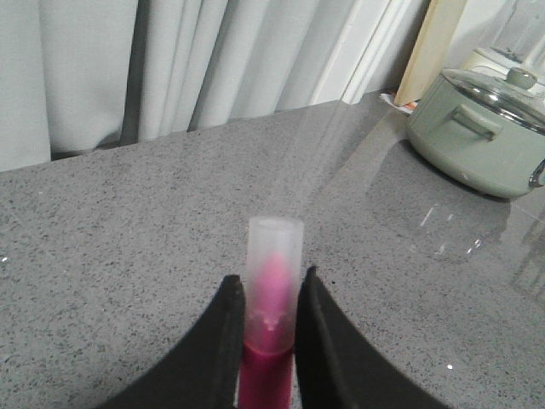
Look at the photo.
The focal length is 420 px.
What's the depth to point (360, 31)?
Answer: 747 mm
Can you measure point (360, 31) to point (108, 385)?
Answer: 684 mm
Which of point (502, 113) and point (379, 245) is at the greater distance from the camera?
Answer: point (502, 113)
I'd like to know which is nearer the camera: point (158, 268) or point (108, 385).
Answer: point (108, 385)
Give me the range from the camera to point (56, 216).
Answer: 328 mm
